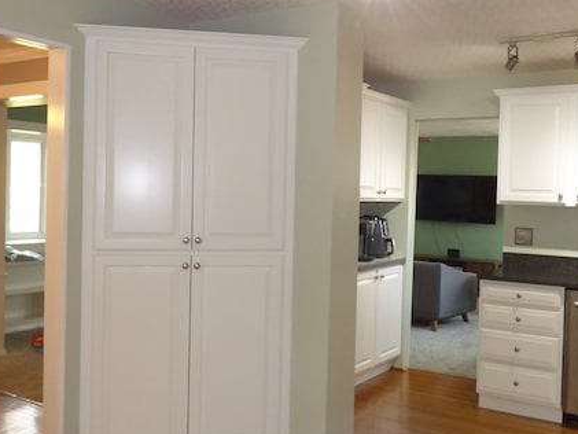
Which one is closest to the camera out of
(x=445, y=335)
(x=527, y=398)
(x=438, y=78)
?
(x=527, y=398)

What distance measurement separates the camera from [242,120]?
10.4 feet

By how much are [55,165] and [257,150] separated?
942 mm

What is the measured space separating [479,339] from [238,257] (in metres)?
2.14

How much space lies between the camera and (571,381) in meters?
4.18

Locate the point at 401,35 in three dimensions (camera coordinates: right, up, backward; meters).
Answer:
(0.65, 1.05, -3.73)

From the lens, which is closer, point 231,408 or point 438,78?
point 231,408

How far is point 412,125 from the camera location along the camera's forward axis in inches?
211

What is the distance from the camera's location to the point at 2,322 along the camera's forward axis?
5.43 m

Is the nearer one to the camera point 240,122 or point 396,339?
point 240,122

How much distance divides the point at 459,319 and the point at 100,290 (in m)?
5.26

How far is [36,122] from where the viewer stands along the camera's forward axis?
6677mm

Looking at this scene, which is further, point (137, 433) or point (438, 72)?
point (438, 72)

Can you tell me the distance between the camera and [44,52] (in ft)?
12.2

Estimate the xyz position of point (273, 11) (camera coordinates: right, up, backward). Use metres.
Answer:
(-0.08, 1.04, -3.30)

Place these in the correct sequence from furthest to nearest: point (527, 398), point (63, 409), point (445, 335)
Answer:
point (445, 335), point (527, 398), point (63, 409)

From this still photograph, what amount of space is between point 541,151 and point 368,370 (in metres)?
2.03

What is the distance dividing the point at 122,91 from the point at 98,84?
11 cm

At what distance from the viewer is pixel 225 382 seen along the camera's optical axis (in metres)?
3.22

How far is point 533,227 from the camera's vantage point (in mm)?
4878

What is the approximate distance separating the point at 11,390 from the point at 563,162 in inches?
163

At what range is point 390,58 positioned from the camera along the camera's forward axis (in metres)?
4.39

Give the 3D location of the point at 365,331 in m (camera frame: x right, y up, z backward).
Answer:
(0.57, -0.85, -4.86)
